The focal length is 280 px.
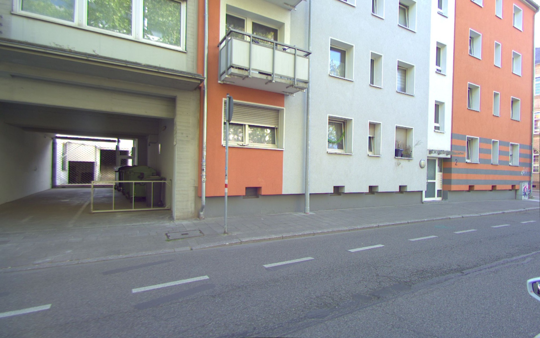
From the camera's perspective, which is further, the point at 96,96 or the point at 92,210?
the point at 92,210

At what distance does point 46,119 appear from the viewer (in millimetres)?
10374

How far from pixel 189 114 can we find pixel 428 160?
12.2 m

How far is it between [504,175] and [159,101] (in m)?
20.1

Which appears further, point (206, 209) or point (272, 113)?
point (272, 113)

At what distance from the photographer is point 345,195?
10.9 m

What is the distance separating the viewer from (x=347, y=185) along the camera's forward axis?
10701mm

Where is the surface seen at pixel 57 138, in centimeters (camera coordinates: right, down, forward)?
(-1484, -215, 1916)

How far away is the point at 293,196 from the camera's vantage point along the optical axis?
9.70 meters

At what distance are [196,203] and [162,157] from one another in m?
3.67

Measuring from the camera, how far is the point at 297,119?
952 centimetres

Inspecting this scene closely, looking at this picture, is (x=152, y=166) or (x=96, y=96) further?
(x=152, y=166)

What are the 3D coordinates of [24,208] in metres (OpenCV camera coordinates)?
(-7.74, 1.11, 8.67)

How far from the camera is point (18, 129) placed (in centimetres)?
1162

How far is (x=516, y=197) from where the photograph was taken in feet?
57.5

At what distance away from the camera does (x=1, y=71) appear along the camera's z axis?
6.21 metres

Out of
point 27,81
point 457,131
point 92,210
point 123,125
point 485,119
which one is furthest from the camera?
point 485,119

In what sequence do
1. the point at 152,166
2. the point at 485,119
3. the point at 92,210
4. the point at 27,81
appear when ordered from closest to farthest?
the point at 27,81, the point at 92,210, the point at 152,166, the point at 485,119

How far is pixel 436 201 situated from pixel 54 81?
50.5 ft

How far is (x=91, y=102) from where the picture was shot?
7.22m

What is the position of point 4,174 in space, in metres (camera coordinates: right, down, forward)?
(-9.92, 0.13, 10.27)

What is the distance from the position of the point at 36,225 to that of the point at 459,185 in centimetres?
1753

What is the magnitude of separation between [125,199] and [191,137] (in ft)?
17.8
